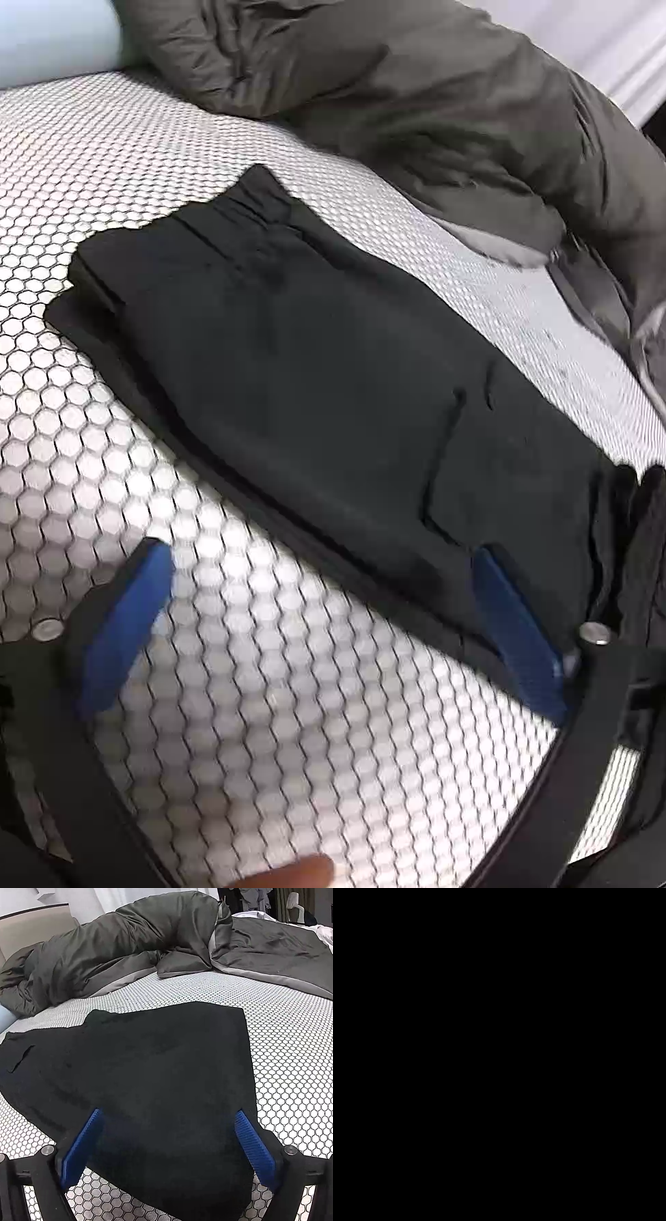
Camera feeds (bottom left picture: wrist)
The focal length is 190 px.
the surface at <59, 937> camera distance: 545 mm.
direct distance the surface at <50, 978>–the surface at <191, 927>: 521 mm.
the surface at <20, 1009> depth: 631 mm.
